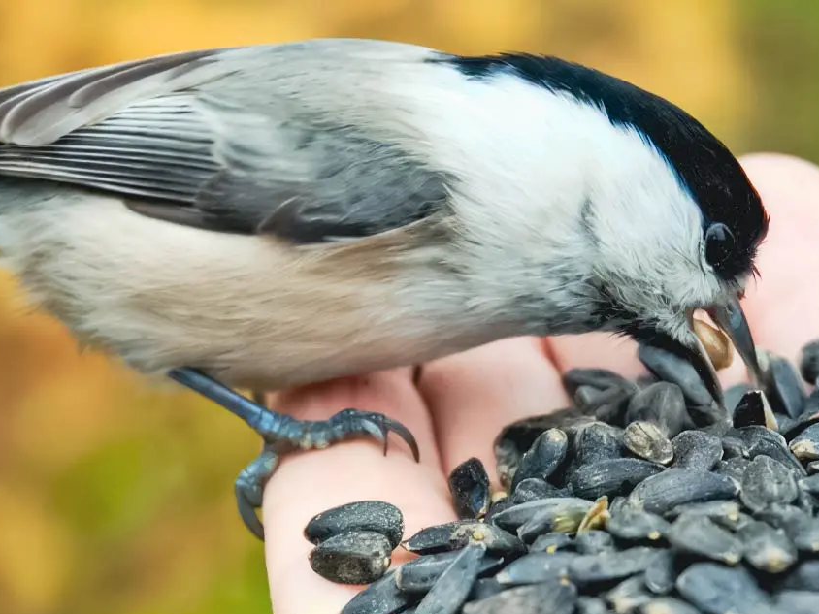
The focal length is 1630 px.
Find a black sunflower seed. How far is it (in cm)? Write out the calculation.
Location: (463, 537)
Edges: (405, 541), (516, 536)
Size in pixels = √((516 − 405)² + (541 − 536)²) = 111 px
Real size ≈ 1.1 cm
Distance from the camera = focal length × real size ÷ size in pixels = 1630 × 1.1 ÷ 111 = 16.2 cm
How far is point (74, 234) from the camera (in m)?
0.19
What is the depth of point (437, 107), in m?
0.19
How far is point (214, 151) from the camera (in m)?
0.19
